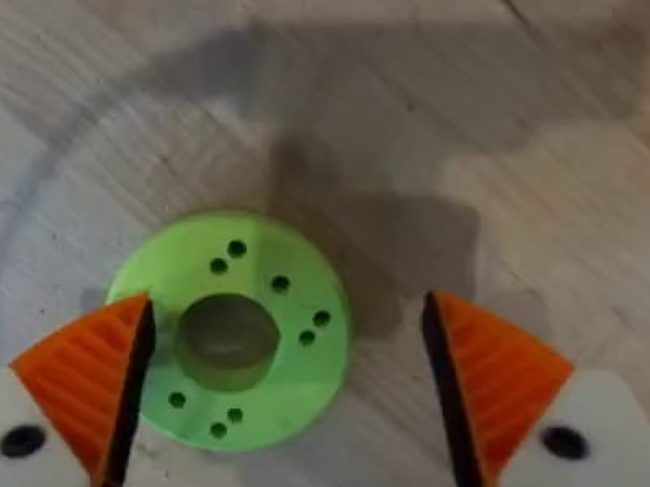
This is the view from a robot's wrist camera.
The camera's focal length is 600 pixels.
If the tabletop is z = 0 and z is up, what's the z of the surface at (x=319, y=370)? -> It's 2.9 centimetres up.
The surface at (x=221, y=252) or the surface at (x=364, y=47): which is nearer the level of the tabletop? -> It's the surface at (x=364, y=47).
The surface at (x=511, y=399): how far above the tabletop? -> It's 12.2 centimetres up.
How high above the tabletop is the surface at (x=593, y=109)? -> It's 0.0 centimetres up.
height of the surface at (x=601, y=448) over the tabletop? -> Its height is 13.8 centimetres.
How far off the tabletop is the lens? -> The camera is at 21.4 centimetres.
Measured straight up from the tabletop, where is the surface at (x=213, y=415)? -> Its height is 3.5 centimetres.
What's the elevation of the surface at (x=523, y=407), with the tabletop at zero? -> It's 12.5 centimetres up.
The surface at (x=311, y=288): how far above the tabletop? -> Its height is 2.6 centimetres.
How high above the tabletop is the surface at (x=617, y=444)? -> It's 13.7 centimetres up.
